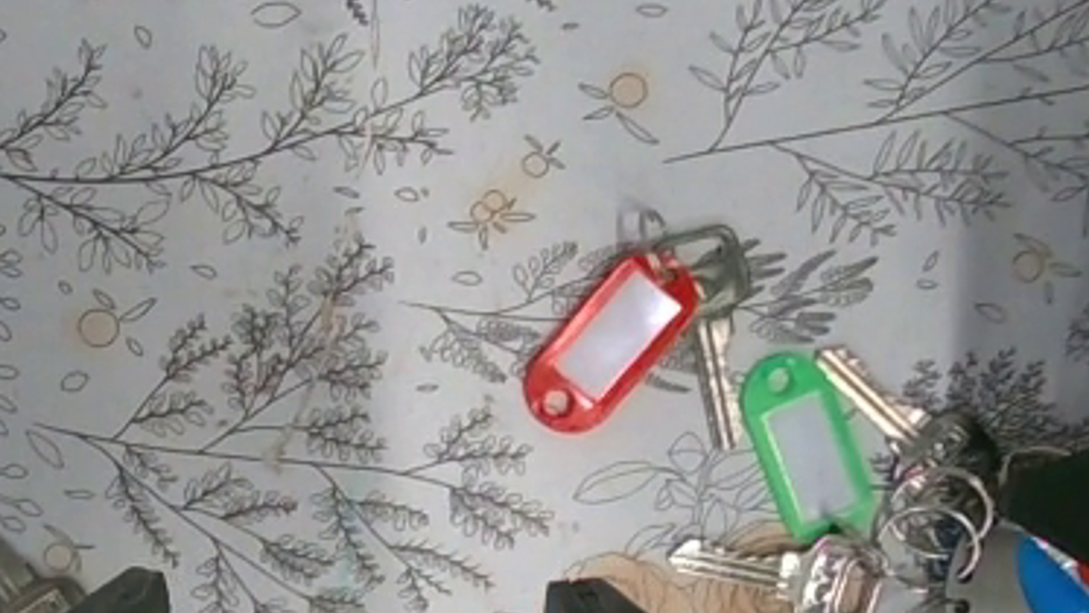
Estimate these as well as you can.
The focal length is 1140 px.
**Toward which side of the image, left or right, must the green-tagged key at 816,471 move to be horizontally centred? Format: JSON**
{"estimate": "left"}

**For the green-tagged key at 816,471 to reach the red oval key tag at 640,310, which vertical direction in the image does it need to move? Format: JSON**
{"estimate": "up"}

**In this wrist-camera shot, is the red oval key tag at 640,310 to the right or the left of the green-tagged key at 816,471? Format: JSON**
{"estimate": "left"}

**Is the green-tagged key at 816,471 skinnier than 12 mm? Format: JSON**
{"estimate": false}

